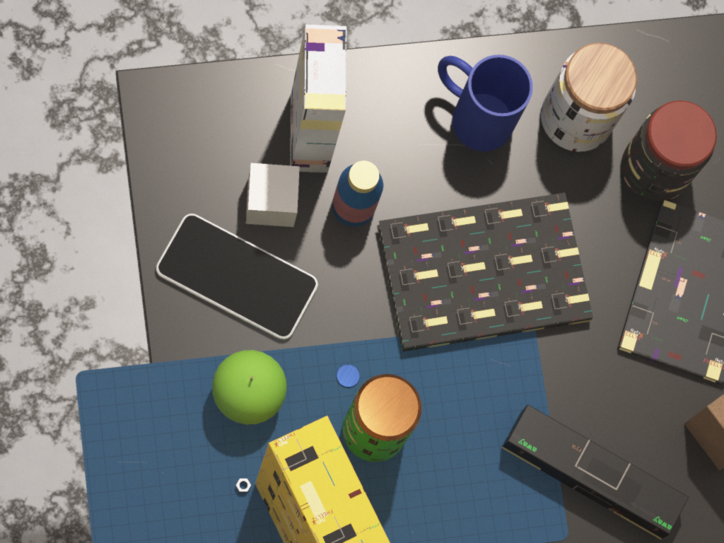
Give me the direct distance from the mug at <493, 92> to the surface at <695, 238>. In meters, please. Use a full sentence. A straight line from the mug at <493, 92> to the surface at <695, 238> would be 0.27 m long.
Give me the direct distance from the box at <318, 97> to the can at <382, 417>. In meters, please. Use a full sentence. A straight line from the box at <318, 97> to the can at <382, 417> would be 0.31 m long.
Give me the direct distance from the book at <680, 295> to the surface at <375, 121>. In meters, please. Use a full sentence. A straight line from the book at <680, 295> to the surface at <375, 121> would be 0.37 m long.
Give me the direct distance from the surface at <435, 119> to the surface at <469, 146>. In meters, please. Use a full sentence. A straight line from the surface at <435, 119> to the surface at <469, 146> would be 0.05 m long.
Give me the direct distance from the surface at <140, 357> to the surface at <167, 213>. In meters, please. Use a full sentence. A straight line from the surface at <140, 357> to the surface at <167, 213> would be 0.92 m long.
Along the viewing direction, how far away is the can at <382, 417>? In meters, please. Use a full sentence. Looking through the camera, the can at <382, 417> is about 1.94 m away.
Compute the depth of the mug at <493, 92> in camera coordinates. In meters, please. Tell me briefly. The mug at <493, 92> is at a depth of 2.16 m.
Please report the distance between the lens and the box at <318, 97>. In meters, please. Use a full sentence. The camera sees the box at <318, 97> at a depth of 1.95 m.
